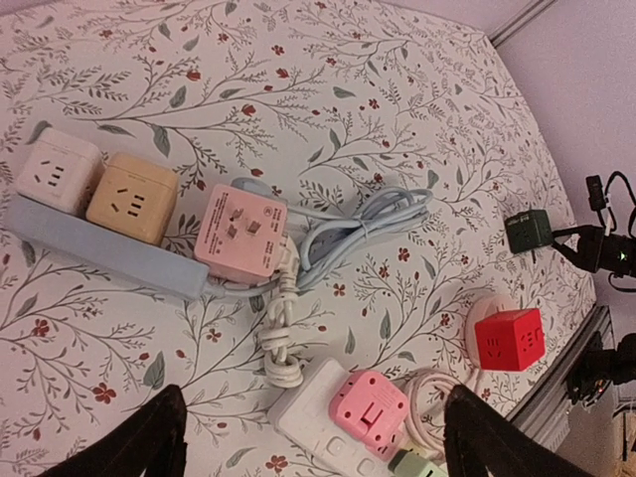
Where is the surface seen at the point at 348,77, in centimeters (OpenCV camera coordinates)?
(4.5, -20.8, 41.6)

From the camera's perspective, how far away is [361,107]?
0.41 meters

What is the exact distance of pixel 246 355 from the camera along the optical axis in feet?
0.91

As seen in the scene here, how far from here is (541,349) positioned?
314 millimetres

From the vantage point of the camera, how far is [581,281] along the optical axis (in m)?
0.56

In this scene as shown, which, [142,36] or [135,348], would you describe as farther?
[142,36]

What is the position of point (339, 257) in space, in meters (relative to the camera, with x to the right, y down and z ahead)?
(0.021, 0.021, 0.293)

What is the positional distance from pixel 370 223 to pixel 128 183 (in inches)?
8.41

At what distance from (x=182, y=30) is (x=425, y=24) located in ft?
1.52

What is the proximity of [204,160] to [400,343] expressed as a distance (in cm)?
27.5

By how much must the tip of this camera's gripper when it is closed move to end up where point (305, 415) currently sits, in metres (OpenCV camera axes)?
(-0.008, 0.098, 0.161)

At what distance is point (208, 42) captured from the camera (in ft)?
1.13

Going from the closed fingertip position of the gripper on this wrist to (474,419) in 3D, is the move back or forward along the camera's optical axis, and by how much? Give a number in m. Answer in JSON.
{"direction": "back", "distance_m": 0.019}

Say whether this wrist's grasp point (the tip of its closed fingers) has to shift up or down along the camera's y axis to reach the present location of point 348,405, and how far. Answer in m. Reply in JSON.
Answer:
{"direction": "down", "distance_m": 0.089}

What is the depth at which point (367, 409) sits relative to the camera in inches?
10.19

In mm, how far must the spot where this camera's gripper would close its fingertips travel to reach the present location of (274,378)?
179

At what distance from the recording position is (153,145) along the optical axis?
290 mm

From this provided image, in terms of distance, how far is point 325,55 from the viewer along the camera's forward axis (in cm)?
41.1

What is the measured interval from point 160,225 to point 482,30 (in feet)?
2.79

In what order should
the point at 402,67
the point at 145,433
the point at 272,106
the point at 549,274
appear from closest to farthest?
the point at 145,433
the point at 272,106
the point at 402,67
the point at 549,274

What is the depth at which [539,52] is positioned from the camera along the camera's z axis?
2.047 feet

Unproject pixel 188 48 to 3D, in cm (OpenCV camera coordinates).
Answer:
(-14.5, -21.3, 33.1)

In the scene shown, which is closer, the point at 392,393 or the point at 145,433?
the point at 145,433

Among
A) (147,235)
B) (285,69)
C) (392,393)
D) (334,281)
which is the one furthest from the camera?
(285,69)

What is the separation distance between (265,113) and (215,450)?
335mm

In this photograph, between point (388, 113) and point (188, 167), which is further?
point (388, 113)

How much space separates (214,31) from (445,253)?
39.8 cm
